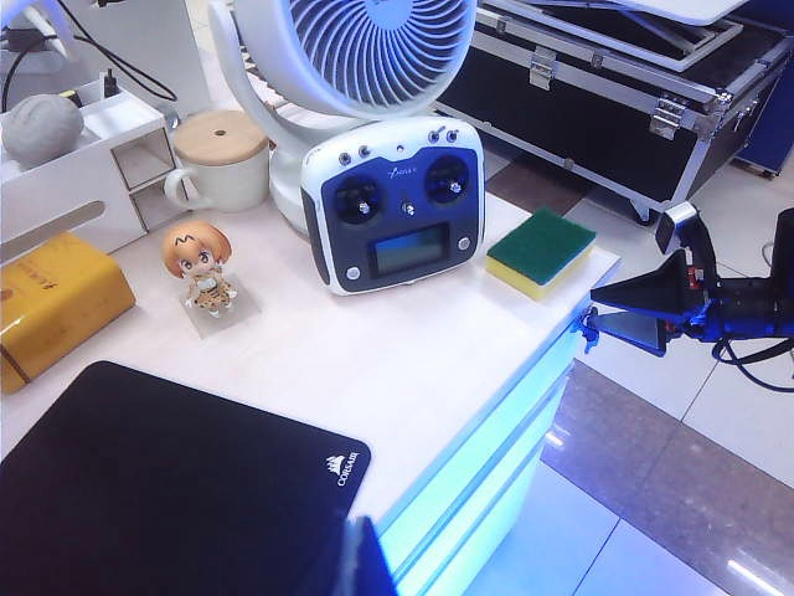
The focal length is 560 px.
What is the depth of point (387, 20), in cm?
47.5
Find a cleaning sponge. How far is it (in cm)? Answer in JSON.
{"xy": [530, 260], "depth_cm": 57.1}
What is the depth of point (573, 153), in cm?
185.8
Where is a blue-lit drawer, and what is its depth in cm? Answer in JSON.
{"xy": [410, 528], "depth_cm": 50.2}
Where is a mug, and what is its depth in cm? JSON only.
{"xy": [232, 186], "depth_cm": 63.7}
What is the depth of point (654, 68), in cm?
152.6
